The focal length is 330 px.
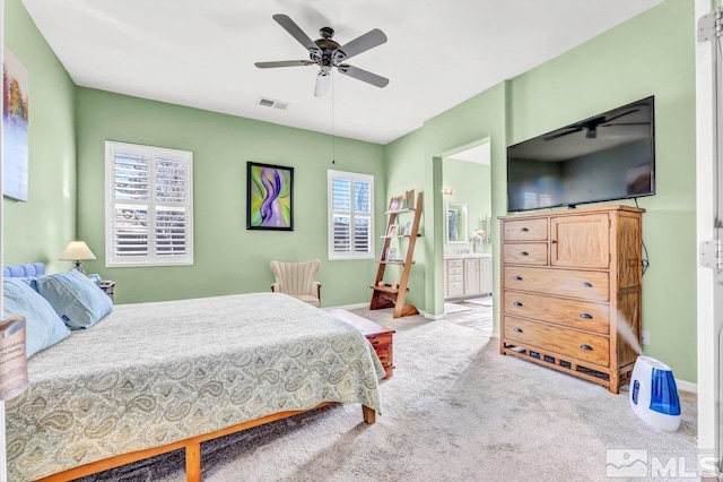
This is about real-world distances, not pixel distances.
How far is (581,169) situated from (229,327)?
3142 mm

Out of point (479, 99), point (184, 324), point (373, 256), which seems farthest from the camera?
point (373, 256)

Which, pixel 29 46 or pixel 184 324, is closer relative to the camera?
pixel 184 324

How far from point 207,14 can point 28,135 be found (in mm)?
1701

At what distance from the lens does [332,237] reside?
17.9 ft

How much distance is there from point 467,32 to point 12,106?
3497mm

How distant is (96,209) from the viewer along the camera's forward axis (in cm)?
385

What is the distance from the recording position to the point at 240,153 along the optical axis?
4684 mm

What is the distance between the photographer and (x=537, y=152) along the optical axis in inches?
130

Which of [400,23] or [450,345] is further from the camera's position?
[450,345]

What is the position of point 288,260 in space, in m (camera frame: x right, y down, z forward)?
(-1.11, 0.30, 5.06)

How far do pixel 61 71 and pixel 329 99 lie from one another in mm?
2707

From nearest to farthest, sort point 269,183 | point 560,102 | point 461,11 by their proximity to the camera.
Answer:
point 461,11 → point 560,102 → point 269,183

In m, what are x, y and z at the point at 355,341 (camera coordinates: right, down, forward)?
(-0.04, 0.61, 2.02)

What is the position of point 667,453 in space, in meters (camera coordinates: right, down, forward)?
(1.66, 1.15, 1.81)

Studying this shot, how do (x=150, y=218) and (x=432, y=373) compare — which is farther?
(x=150, y=218)

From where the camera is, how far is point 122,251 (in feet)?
13.0

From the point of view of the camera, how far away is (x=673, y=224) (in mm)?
2523

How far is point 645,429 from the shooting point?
2021mm

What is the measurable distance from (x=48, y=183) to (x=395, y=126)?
13.6ft

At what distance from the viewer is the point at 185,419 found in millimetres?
1526

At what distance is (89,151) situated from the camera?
3.81 m

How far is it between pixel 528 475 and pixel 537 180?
260 centimetres
